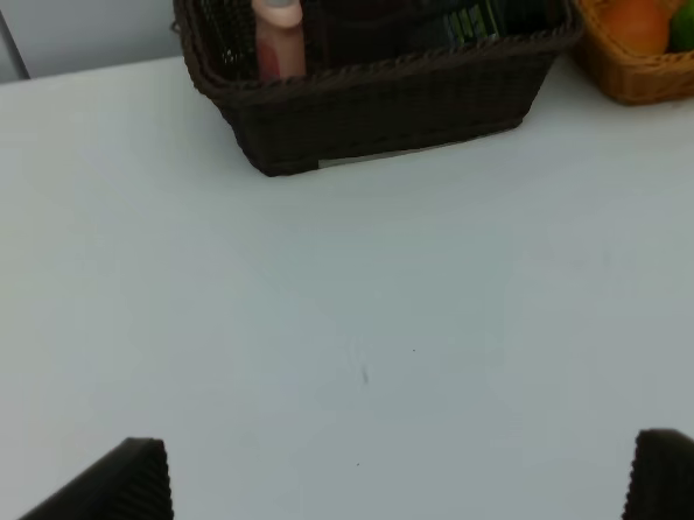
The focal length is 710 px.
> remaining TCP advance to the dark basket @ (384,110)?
Approx. 17.5 inches.
